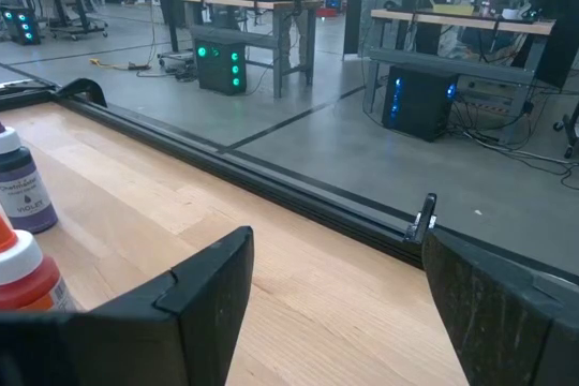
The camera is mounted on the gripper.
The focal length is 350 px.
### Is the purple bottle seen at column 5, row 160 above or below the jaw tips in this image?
above

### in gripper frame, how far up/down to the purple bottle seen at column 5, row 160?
2.1 cm down

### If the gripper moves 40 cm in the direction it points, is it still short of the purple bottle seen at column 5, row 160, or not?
no

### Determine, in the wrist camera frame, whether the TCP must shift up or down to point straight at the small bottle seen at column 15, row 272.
down

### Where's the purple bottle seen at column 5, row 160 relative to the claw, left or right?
left

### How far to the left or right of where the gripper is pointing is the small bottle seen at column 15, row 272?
15.5 cm to the left

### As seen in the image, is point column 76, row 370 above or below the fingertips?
below

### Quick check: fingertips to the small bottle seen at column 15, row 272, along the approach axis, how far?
4.8 cm

